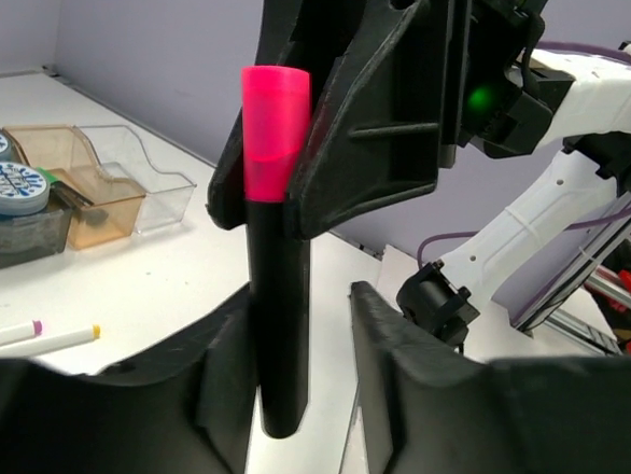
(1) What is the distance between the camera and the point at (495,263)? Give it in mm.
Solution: 452 mm
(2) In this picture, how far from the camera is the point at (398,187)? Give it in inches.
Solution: 6.2 in
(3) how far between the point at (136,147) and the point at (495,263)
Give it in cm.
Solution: 53.1 cm
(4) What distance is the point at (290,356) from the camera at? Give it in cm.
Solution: 12.7 cm
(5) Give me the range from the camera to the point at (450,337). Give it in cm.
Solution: 46.5 cm
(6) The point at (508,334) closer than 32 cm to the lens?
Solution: No
